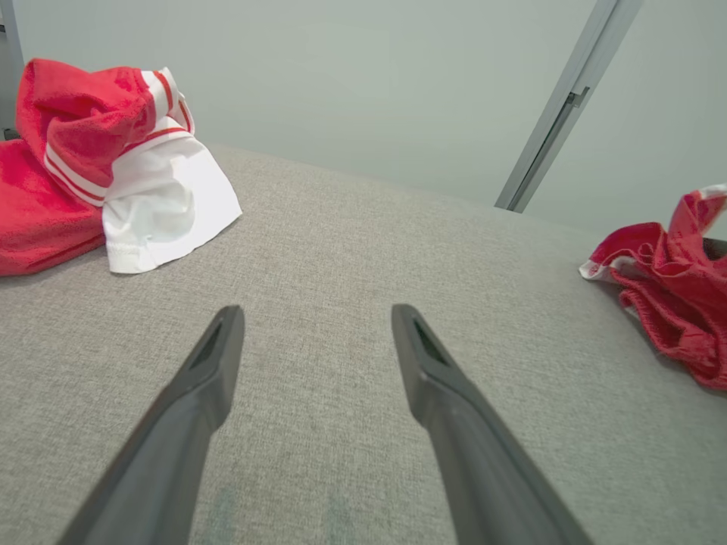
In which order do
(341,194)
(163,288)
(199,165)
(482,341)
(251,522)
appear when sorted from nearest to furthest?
(251,522) → (163,288) → (482,341) → (199,165) → (341,194)

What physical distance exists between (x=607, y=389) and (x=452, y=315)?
104 mm

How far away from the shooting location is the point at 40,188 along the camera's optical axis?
0.669 feet

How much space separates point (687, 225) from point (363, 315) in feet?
0.855

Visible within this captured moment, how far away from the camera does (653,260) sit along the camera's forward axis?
0.299 metres

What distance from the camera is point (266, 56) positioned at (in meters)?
0.652

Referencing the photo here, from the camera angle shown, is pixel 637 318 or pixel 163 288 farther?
pixel 637 318

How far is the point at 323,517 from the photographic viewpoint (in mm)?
145

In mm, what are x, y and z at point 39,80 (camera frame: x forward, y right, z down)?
(200, -193, -116)

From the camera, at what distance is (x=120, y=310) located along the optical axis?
19.3 cm

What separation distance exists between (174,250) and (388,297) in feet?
0.486

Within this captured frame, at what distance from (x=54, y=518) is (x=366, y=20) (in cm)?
72.8

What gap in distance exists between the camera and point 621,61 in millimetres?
664

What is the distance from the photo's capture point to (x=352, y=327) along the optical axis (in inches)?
8.87

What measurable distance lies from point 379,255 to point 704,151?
0.798 m

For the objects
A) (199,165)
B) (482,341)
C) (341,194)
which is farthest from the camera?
(341,194)

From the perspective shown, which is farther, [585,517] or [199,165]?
[199,165]

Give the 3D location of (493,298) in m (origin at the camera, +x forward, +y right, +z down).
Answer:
(0.286, 0.096, 0.020)

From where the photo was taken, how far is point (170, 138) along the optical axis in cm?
26.0

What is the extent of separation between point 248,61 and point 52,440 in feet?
2.263

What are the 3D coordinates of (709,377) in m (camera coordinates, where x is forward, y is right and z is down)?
(0.263, 0.237, 0.072)

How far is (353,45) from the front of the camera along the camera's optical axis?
64.5 cm

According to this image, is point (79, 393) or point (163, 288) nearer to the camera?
point (79, 393)
